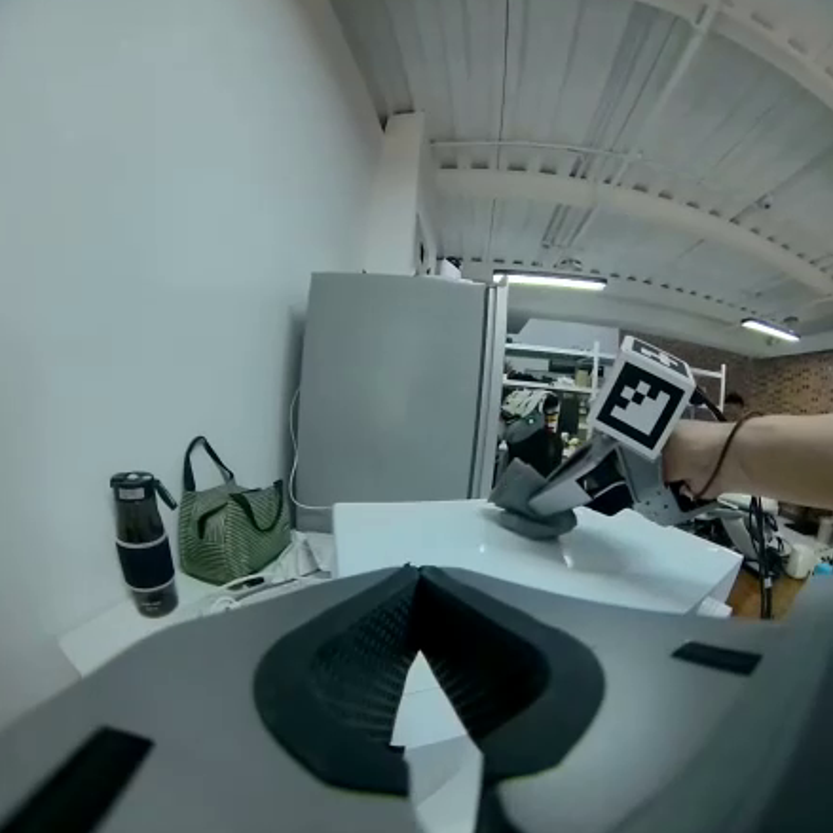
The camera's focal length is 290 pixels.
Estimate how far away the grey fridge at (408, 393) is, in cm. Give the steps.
Real size ≈ 63.5 cm
Endpoints: (299, 387), (500, 399)
Size in pixels = √((500 − 299)² + (399 − 387)²) = 201 px
Depth = focal length × real size ÷ size in pixels = 290 × 63.5 ÷ 201 = 91.6 cm
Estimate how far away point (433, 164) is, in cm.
188.1
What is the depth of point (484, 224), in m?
2.856
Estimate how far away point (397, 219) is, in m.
1.518
